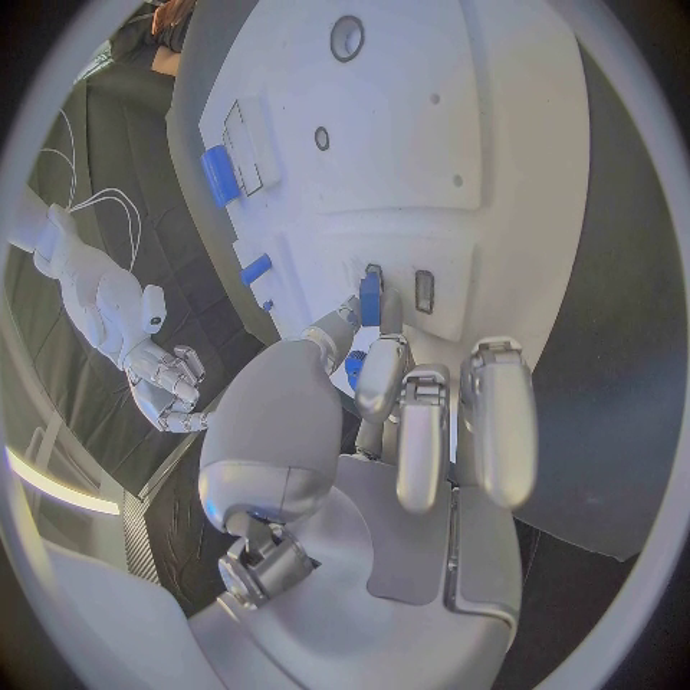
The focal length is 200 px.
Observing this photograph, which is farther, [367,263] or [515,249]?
[367,263]

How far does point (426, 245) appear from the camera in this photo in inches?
3.79

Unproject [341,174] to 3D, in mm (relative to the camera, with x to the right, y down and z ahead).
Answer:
(-5, -87, 103)

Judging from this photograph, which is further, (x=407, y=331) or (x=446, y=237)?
(x=407, y=331)

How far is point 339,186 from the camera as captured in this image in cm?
10.8

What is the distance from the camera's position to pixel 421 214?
9.4cm

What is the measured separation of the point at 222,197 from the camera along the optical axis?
17.8 centimetres

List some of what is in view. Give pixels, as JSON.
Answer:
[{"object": "small blue peg", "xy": [368, 301]}]

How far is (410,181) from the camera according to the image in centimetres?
8.1

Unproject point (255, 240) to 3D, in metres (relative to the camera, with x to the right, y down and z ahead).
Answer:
(-0.123, -0.113, 0.223)

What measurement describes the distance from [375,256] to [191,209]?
1.985 ft

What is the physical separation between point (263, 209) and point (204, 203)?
0.283 meters

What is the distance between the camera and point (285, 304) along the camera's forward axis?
0.825 feet

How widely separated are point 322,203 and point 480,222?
0.341 ft

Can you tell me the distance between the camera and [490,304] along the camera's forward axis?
93 millimetres

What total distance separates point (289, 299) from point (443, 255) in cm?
19.1

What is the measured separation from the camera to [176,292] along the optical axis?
765 millimetres

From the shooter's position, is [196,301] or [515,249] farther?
[196,301]
